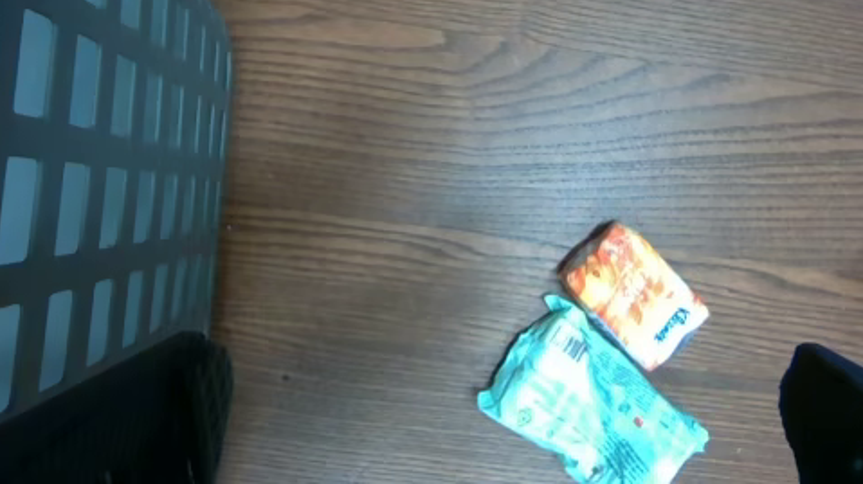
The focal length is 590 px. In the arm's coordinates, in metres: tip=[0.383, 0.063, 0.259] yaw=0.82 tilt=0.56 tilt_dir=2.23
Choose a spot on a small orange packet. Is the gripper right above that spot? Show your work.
Small orange packet: pixel (620, 279)
Spot straight below the gripper: (455, 258)
Offset right in the picture: about 0.094 m
Offset up in the picture: about -0.010 m
Picture right, in the arm's axes = (cos(yaw), sin(yaw)) = (cos(0.82), sin(0.82)) = (0.682, 0.731)
Picture up, in the arm's axes = (-sin(yaw), cos(yaw)) = (-0.731, 0.682)
Move = offset right * picture right + offset up * picture up = 0.094 * (0.682, 0.731) + (-0.010) * (-0.731, 0.682) = (0.071, 0.062) m
New position = tip + move = (0.383, 0.063) + (0.071, 0.062) = (0.454, 0.125) m
Length of the move = sqrt(0.071^2 + 0.062^2) = 0.094 m
Lined up (within 0.02 m)? 0.094 >= 0.02, so no
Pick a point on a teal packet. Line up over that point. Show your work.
Teal packet: pixel (573, 396)
Spot straight below the gripper: (455, 258)
Offset right in the picture: about 0.068 m
Offset up in the picture: about -0.077 m
Picture right, in the arm's axes = (cos(yaw), sin(yaw)) = (cos(0.82), sin(0.82)) = (0.682, 0.731)
Picture up, in the arm's axes = (-sin(yaw), cos(yaw)) = (-0.731, 0.682)
Move = offset right * picture right + offset up * picture up = 0.068 * (0.682, 0.731) + (-0.077) * (-0.731, 0.682) = (0.103, -0.003) m
New position = tip + move = (0.383, 0.063) + (0.103, -0.003) = (0.486, 0.060) m
Length of the move = sqrt(0.103^2 + (-0.003)^2) = 0.103 m
Lined up before the move (within 0.02 m)? 0.103 >= 0.02, so no
